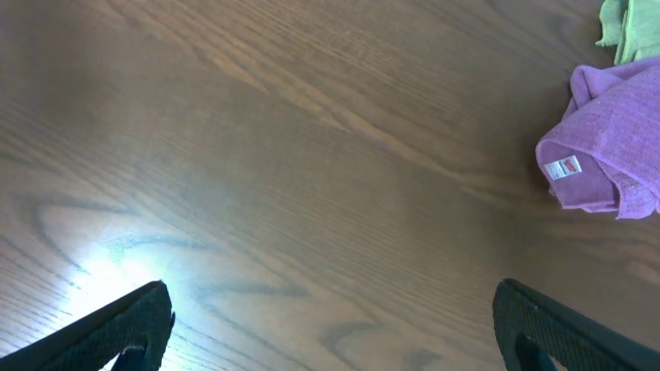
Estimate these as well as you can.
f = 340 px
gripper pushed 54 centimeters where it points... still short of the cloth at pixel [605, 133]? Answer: no
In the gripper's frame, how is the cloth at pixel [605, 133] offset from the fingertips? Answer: Shift 11.7 inches to the right, 1.0 inches down and 10.8 inches forward.
